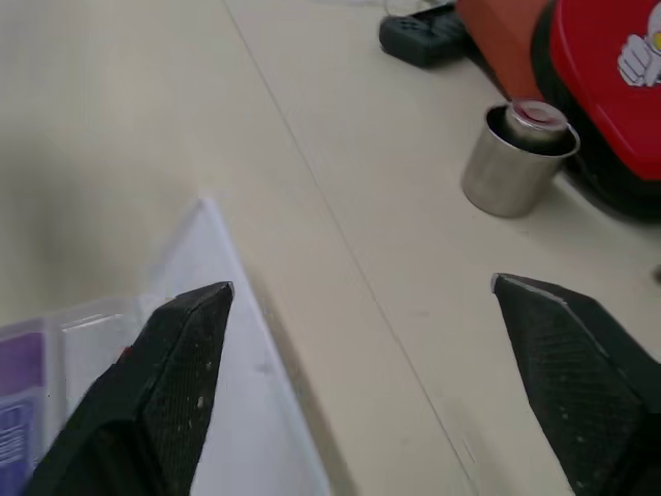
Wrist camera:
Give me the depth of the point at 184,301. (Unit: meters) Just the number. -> 0.085
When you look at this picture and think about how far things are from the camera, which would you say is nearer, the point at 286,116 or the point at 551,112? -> point at 551,112
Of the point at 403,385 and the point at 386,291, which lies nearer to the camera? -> point at 403,385
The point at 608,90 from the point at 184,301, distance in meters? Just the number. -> 0.398
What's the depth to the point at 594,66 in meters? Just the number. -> 0.343
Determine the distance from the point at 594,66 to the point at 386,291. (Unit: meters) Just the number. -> 0.267
